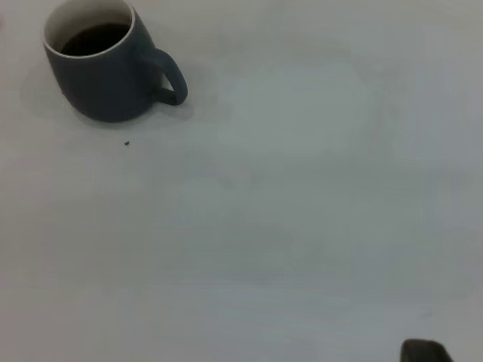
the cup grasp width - 8.2 centimeters
